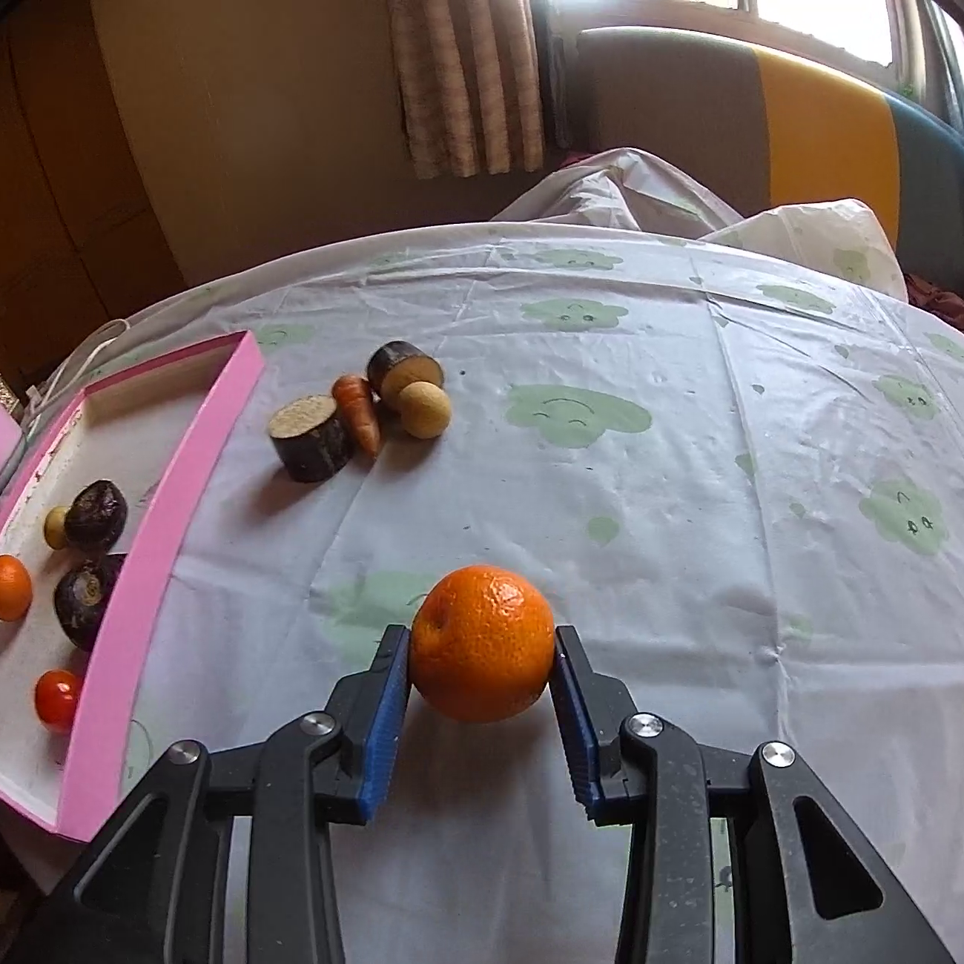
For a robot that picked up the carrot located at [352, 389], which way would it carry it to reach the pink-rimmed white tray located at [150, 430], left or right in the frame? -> left
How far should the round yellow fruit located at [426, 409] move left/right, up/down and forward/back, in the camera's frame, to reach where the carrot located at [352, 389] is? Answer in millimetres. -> left by 39 millimeters / up by 16 millimeters / forward by 18 millimeters
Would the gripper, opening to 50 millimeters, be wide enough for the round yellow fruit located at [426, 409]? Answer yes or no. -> yes
